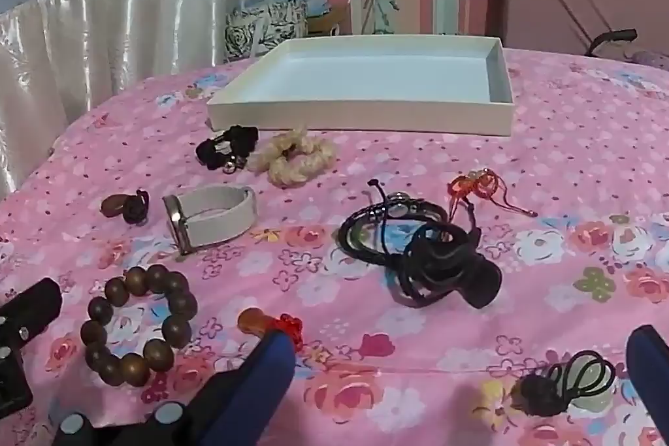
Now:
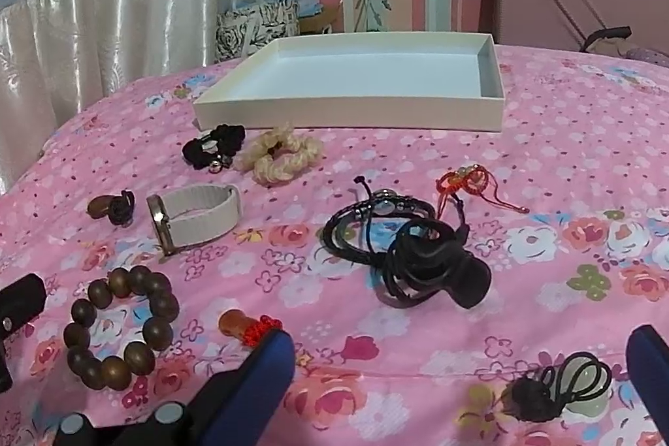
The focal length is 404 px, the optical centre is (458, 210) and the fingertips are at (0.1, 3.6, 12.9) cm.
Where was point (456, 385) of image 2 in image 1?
[469, 381]
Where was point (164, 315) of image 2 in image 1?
[183, 313]
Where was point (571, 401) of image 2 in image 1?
[577, 396]
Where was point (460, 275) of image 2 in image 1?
[472, 276]
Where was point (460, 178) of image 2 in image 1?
[470, 182]
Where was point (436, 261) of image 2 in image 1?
[450, 263]
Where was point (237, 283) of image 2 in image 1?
[255, 282]
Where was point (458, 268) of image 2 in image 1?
[470, 270]
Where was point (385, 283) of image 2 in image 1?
[400, 283]
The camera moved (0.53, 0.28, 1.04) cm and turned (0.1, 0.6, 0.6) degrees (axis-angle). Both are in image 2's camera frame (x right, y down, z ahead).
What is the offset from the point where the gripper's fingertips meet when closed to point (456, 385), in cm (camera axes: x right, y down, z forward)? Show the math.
In image 1: (469, 381)
Lens distortion: small
Corrected for the turn = (469, 381) rotated by (-0.1, -0.6, -0.6) degrees = (467, 382)
Parallax in x = 467 − 456 = 11 px
Pixels from centre = 467 − 458 = 9 px
Depth = (focal length × move right − pixels from centre × move ahead) ÷ parallax = (404 × 0.53 − 9 × 1.04) ÷ 11 = (214.12 − 9.36) ÷ 11 = 204.76 ÷ 11 = 18.6 cm
Right of the camera ≈ -0.1 cm
Down from the camera ≈ 8.6 cm
From the fingertips = (right, down, depth) − fingertips = (-0.1, 8.6, 18.6) − (0.1, 3.6, 12.9) = (-0.2, 5.0, 5.7) cm
Between the fingers? no
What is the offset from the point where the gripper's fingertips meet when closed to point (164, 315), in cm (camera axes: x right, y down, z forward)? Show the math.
In image 1: (183, 313)
Lens distortion: too large to triangulate
Depth ≈ 18.4 cm
Right of the camera ≈ -17.1 cm
Down from the camera ≈ 6.1 cm
From the fingertips = (right, down, depth) − fingertips = (-17.1, 6.1, 18.4) − (0.1, 3.6, 12.9) = (-17.2, 2.5, 5.5) cm
Between the fingers? no
